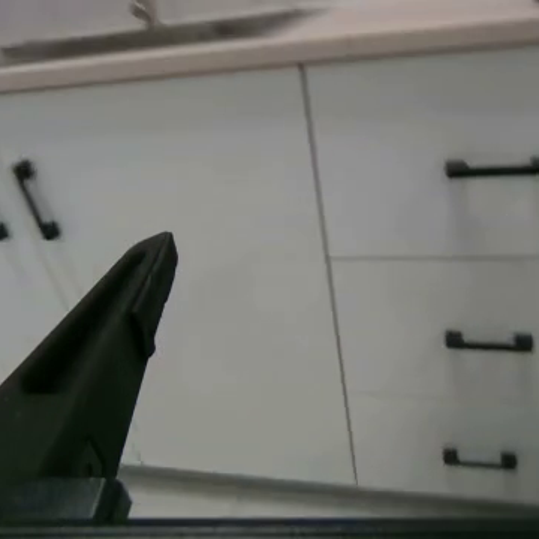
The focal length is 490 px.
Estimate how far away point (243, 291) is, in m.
0.630
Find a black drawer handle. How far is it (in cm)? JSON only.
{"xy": [24, 171], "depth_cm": 58.6}
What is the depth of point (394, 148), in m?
0.501
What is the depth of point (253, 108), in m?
0.504
